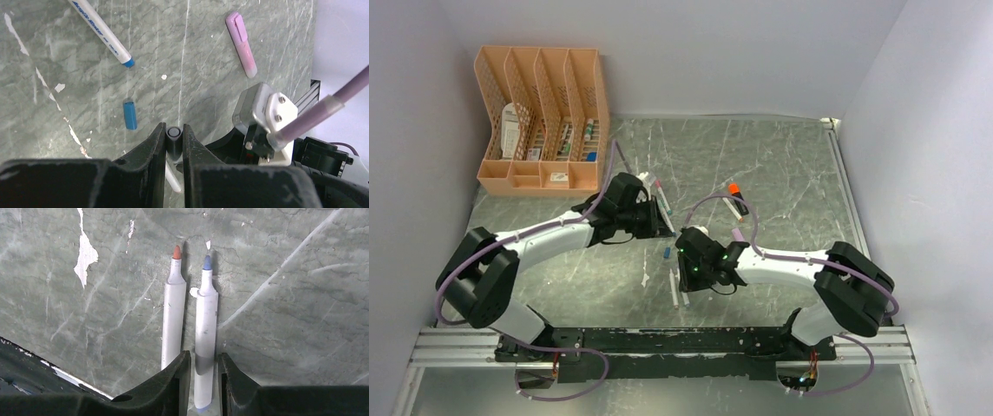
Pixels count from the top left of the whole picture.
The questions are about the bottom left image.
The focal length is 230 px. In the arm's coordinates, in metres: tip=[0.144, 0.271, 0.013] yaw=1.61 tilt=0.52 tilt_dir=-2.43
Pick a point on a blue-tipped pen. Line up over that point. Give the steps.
Blue-tipped pen: pixel (207, 315)
Spot straight below the gripper: (204, 358)
Error right in the image ≈ 0.002 m
Error up in the image ≈ 0.031 m
Image right, in the arm's axes = (cos(yaw), sin(yaw)) = (cos(1.61), sin(1.61)) = (-0.039, 0.999)
Image up, in the arm's axes = (-sin(yaw), cos(yaw)) = (-0.999, -0.039)
Move = error right × image right + error up × image up = 0.002 × (-0.039, 0.999) + 0.031 × (-0.999, -0.039) = (-0.031, 0.001) m
Target = tip + move = (0.144, 0.271) + (-0.031, 0.001) = (0.113, 0.272) m
Length of the move = √((-0.031)² + 0.001²) = 0.031 m
Lined up already (within 0.02 m)? 0.031 ≥ 0.02, so no
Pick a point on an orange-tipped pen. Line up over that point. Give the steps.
Orange-tipped pen: pixel (172, 309)
Spot straight below the gripper: (204, 358)
Error right in the image ≈ -0.020 m
Error up in the image ≈ 0.032 m
Image right, in the arm's axes = (cos(yaw), sin(yaw)) = (cos(1.61), sin(1.61)) = (-0.039, 0.999)
Image up, in the arm's axes = (-sin(yaw), cos(yaw)) = (-0.999, -0.039)
Move = error right × image right + error up × image up = -0.020 × (-0.039, 0.999) + 0.032 × (-0.999, -0.039) = (-0.031, -0.021) m
Target = tip + move = (0.144, 0.271) + (-0.031, -0.021) = (0.113, 0.250) m
Length of the move = √((-0.031)² + (-0.021)²) = 0.037 m
Lined up already (within 0.02 m)? 0.037 ≥ 0.02, so no
